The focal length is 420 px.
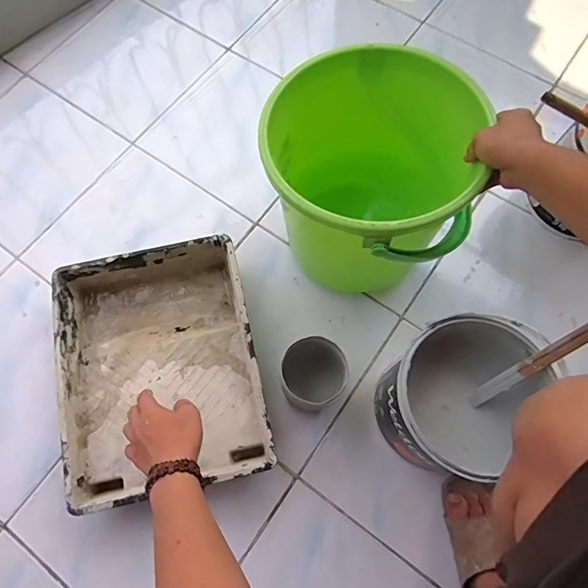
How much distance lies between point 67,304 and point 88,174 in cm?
88.0

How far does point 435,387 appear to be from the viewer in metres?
0.557

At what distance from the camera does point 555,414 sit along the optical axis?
10.98 inches

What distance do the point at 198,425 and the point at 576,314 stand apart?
2.070 ft

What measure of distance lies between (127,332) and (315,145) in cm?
43.4

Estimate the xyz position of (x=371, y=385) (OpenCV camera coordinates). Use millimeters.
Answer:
(119, 142, 658)

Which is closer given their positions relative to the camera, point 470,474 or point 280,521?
point 470,474

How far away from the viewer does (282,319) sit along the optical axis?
709 mm

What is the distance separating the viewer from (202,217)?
77.0cm

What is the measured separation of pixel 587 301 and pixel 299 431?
503mm

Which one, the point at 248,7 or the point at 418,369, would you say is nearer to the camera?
the point at 418,369

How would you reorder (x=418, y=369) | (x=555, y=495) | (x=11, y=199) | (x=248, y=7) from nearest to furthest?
(x=555, y=495)
(x=418, y=369)
(x=11, y=199)
(x=248, y=7)

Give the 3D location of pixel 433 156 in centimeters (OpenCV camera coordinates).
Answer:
(20.3, -20.0, 63.0)

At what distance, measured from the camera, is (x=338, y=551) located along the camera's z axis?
1.928 feet

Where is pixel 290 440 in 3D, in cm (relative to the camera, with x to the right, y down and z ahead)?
(-0.5, 21.7, 62.2)

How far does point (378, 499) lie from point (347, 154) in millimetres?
534

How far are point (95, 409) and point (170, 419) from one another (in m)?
0.223

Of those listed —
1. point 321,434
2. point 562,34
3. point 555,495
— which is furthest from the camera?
point 562,34

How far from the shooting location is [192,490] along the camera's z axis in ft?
1.234

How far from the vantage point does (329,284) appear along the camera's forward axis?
72.1 centimetres

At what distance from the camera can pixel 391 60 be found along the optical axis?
0.566 meters

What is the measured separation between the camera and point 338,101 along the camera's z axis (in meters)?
0.644

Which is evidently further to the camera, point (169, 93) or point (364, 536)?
point (169, 93)
